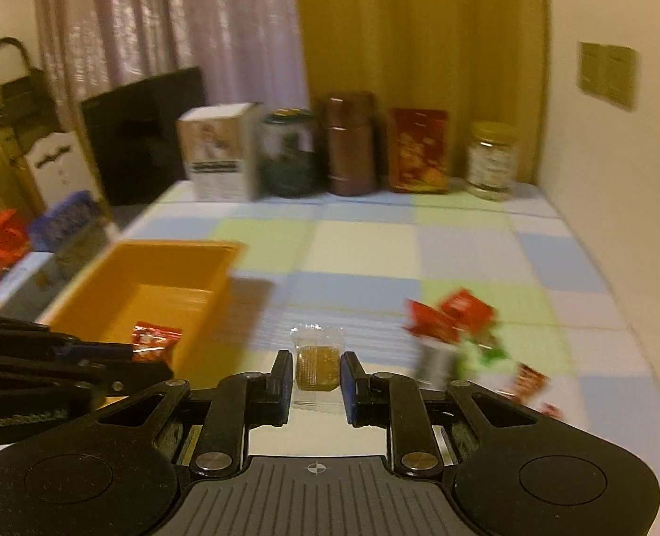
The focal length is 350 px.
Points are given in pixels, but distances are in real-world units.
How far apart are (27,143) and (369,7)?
6.896ft

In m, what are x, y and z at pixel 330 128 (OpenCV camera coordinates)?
(0.003, -0.259, 0.619)

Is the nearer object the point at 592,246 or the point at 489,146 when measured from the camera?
the point at 592,246

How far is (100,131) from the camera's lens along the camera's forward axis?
837mm

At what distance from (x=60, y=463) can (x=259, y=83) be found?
1694 millimetres

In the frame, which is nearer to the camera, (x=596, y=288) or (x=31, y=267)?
(x=596, y=288)

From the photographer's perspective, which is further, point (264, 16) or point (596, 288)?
point (264, 16)

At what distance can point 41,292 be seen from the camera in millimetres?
708

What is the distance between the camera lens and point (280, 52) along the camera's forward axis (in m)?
1.344

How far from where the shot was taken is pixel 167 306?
43.8 centimetres

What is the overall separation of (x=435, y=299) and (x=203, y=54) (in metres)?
1.618

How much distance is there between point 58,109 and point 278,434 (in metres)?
2.448

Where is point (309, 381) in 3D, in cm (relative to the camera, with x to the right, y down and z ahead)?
(-0.7, 4.2, 12.6)

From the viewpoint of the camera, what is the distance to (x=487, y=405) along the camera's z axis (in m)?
0.078

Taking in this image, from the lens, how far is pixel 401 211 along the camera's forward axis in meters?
0.612

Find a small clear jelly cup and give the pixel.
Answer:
(317, 359)

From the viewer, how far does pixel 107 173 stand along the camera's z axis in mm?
925

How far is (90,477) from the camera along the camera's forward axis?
4.2 centimetres
